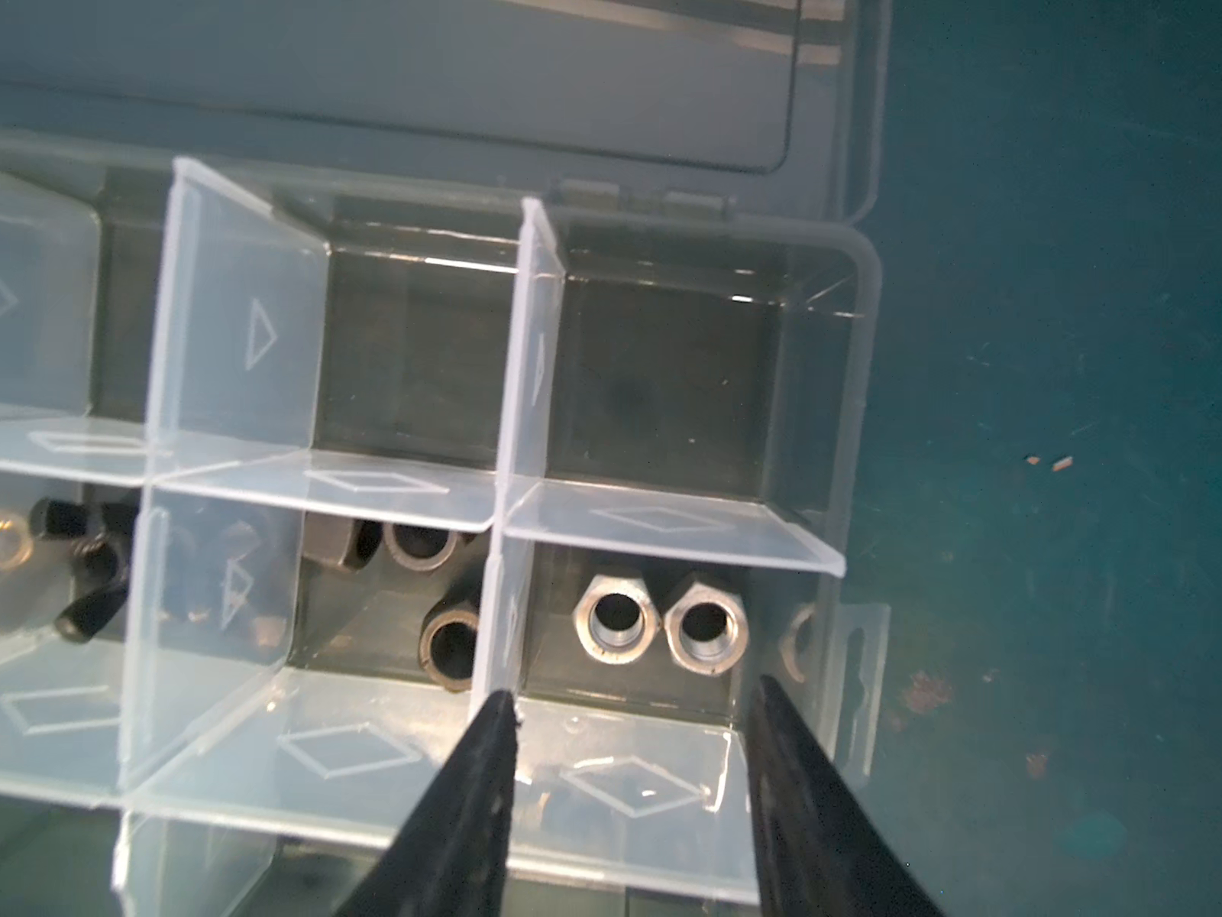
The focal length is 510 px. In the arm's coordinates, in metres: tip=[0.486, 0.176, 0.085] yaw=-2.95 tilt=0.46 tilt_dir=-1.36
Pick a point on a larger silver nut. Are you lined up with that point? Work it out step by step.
Larger silver nut: at (618, 622)
Spot straight below the gripper: (626, 629)
Gap right in the image ≈ -0.003 m
Gap up in the image ≈ 0.001 m
Image right, in the arm's axes = (cos(yaw), sin(yaw)) = (cos(-2.95), sin(-2.95)) = (-0.982, -0.190)
Image up, in the arm's axes = (-sin(yaw), cos(yaw)) = (0.190, -0.982)
Move = gap right × image right + gap up × image up = -0.003 × (-0.982, -0.190) + 0.001 × (0.190, -0.982) = (0.003, 0.000) m
New position = tip + move = (0.486, 0.176) + (0.003, 0.000) = (0.489, 0.176) m
Distance to move = √(0.003² + 0.000²) = 0.003 m
Lined up (within 0.02 m)? 0.003 < 0.02, so yes
